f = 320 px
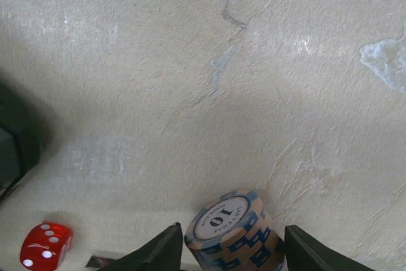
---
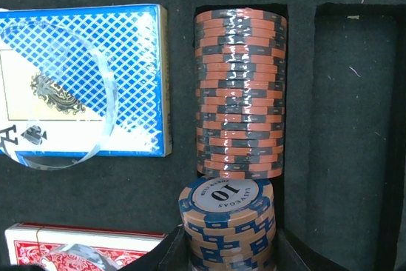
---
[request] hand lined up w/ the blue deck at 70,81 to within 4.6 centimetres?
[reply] No
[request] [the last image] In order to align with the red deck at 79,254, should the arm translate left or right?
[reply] Left
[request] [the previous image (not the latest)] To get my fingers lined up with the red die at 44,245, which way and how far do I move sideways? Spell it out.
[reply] Nine centimetres to the left
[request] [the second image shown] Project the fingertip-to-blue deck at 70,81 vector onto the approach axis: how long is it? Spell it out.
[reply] Four centimetres
